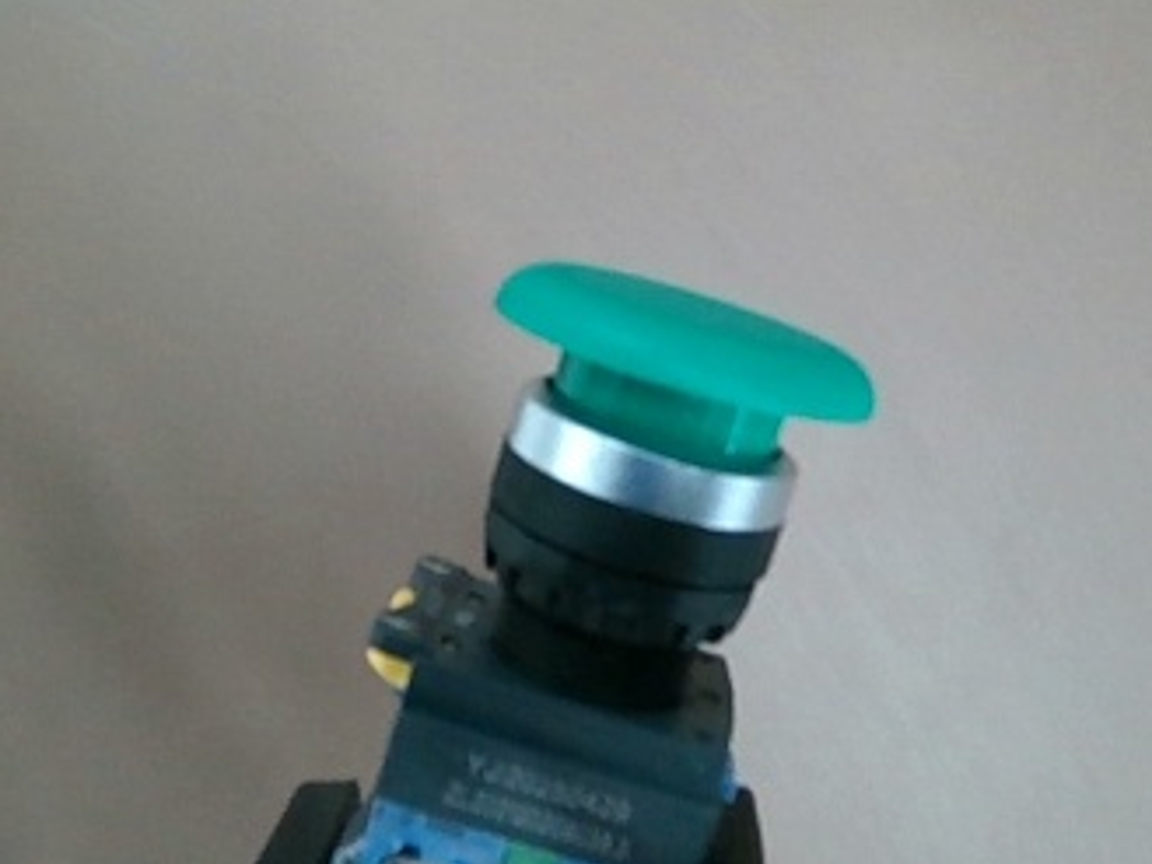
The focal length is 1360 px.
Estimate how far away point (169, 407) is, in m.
0.335
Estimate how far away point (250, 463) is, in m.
0.334
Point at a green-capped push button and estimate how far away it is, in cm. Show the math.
Pixel: (684, 372)
Edge pixels: (506, 316), (815, 419)
Size in pixels = √((815 − 506)² + (419 − 316)²) = 326 px
Actual size ≈ 3.3 cm
Distance = focal length × actual size ÷ size in pixels = 1360 × 3.3 ÷ 326 = 13.8 cm
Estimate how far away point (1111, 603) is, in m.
0.332
